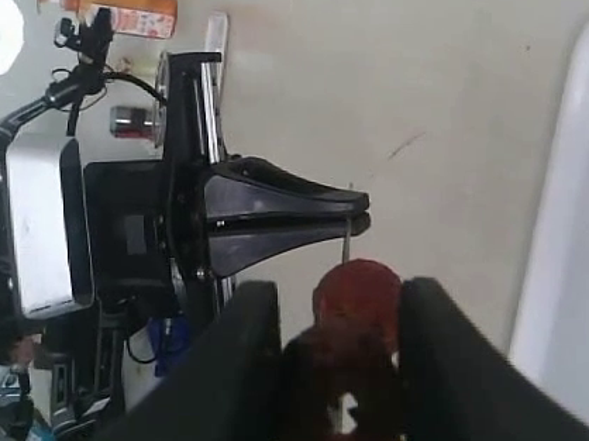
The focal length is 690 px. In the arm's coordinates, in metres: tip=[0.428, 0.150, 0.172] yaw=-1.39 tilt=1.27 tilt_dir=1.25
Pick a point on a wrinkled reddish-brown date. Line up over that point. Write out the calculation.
Wrinkled reddish-brown date: pixel (336, 420)
Spot straight below the gripper: (342, 332)
Offset right in the image ≈ 0.010 m
Offset up in the image ≈ -0.012 m
Image right, in the arm's axes = (cos(yaw), sin(yaw)) = (cos(-1.39), sin(-1.39)) = (0.180, -0.984)
Image up, in the arm's axes = (-sin(yaw), cos(yaw)) = (0.984, 0.180)
Move = offset right * image right + offset up * image up = 0.010 * (0.180, -0.984) + (-0.012) * (0.984, 0.180) = (-0.010, -0.012) m
Target = tip + move = (0.428, 0.150) + (-0.010, -0.012) = (0.418, 0.138) m
Length of the move = sqrt((-0.010)^2 + (-0.012)^2) = 0.016 m
Lined up to begin with (within 0.02 m)? 0.016 < 0.02, so yes
